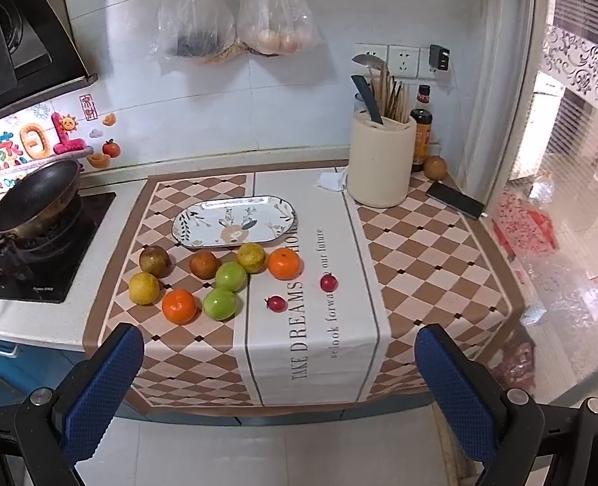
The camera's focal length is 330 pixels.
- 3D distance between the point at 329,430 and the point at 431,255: 81.1 centimetres
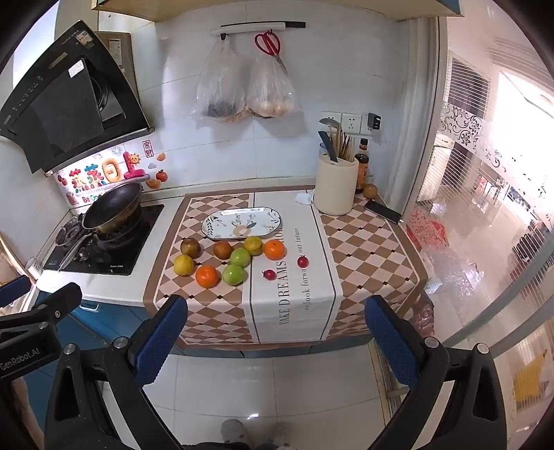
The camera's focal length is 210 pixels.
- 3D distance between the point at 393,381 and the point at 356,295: 84.2 centimetres
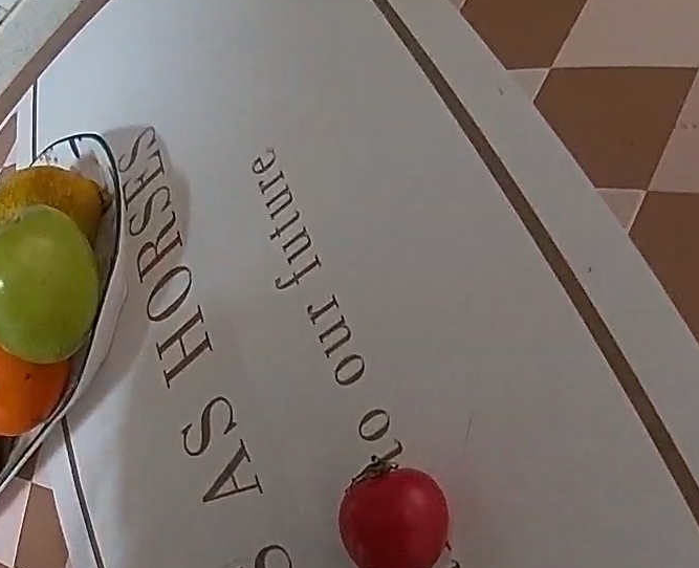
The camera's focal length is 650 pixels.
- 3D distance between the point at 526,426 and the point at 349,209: 10.1 centimetres
